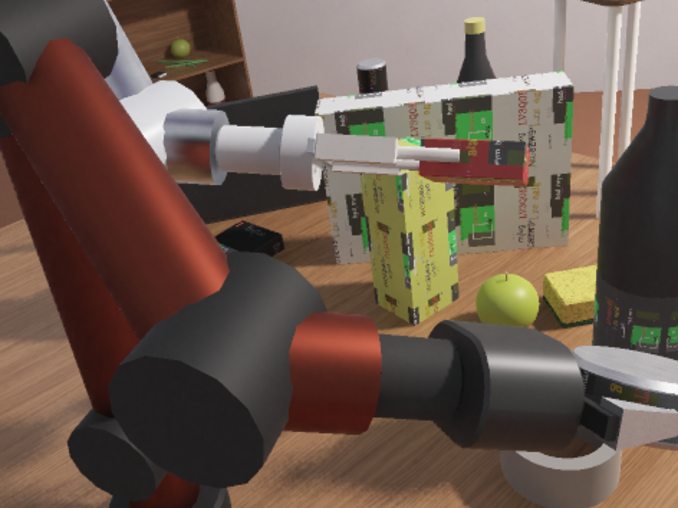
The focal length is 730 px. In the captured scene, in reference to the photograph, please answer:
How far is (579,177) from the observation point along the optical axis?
3.679 ft

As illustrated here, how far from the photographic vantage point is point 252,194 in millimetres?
1123

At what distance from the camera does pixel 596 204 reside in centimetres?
100.7

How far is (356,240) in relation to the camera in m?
0.97

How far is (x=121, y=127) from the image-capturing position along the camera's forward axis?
0.39 meters

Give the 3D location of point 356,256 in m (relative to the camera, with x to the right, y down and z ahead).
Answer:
(0.024, 0.003, 0.985)

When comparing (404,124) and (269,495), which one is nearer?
(269,495)

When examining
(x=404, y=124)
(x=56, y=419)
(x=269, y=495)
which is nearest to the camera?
(x=269, y=495)

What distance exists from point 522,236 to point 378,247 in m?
0.22

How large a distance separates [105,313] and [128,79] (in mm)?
242

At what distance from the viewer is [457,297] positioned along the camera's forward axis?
890 millimetres

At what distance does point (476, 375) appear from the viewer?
364 mm

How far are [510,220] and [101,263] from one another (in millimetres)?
677

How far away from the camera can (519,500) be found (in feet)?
2.08

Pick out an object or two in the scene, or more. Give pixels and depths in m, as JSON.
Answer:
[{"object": "box", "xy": [479, 162], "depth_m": 0.578}, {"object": "bottle", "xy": [657, 236], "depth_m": 0.569}]

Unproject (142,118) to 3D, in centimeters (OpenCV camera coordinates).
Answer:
(-16.3, -11.3, 60.2)

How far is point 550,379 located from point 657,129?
28.2 cm
